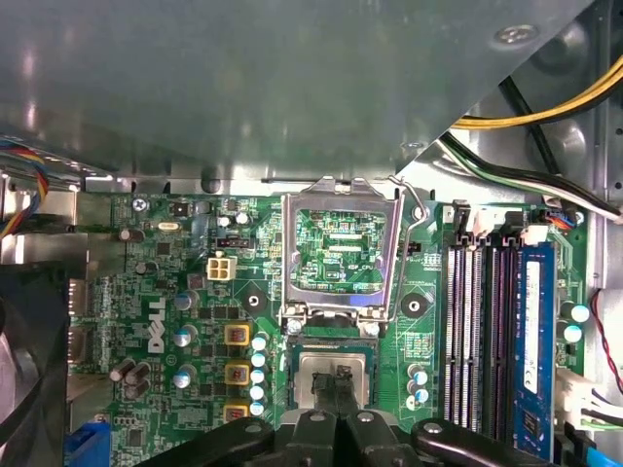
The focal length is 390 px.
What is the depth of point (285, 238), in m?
0.165
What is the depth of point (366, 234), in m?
0.182
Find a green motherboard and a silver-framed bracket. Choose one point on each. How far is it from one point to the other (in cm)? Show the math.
Green motherboard: pixel (163, 301), depth ≈ 18.4 cm
Silver-framed bracket: pixel (366, 310), depth ≈ 17.9 cm
Gap in the image plane ≈ 9.7 cm
Depth gap = 18.4 − 17.9 = 0.5 cm
Distance = √(gap in the image plane² + depth gap²) = √(9.7² + 0.5²) = 9.7 cm
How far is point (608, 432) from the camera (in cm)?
19.0
